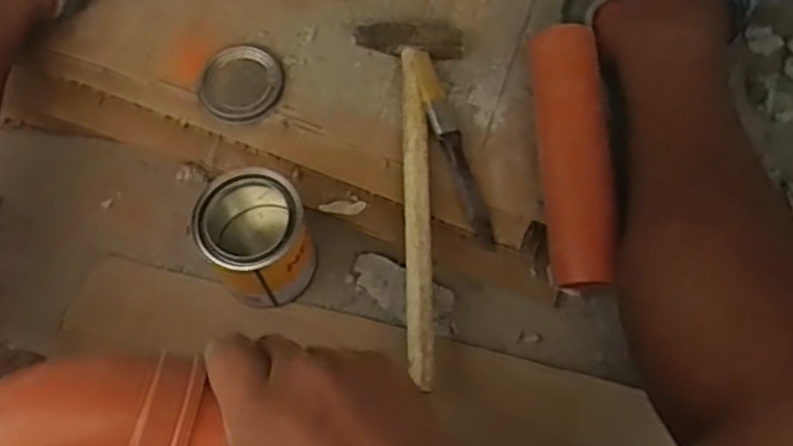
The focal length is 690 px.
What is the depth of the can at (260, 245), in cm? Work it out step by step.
Opposite edges: (252, 166), (253, 306)
Physical size across the view ~ 11.4 cm
Apparent size = sqrt((253 - 252)**2 + (306 - 166)**2) = 140 px
Depth = focal length * physical size / apparent size = 690 * 11.4 / 140 = 56.2 cm
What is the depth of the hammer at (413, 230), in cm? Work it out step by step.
Opposite edges: (369, 23), (429, 390)
Physical size across the view ~ 30.2 cm
Apparent size = sqrt((429 - 369)**2 + (390 - 23)**2) = 372 px
Depth = focal length * physical size / apparent size = 690 * 30.2 / 372 = 56.0 cm
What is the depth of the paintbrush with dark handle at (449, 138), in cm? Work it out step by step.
Opposite edges: (419, 52), (486, 247)
Physical size across the view ~ 17.7 cm
Apparent size = sqrt((486 - 419)**2 + (247 - 52)**2) = 206 px
Depth = focal length * physical size / apparent size = 690 * 17.7 / 206 = 59.3 cm
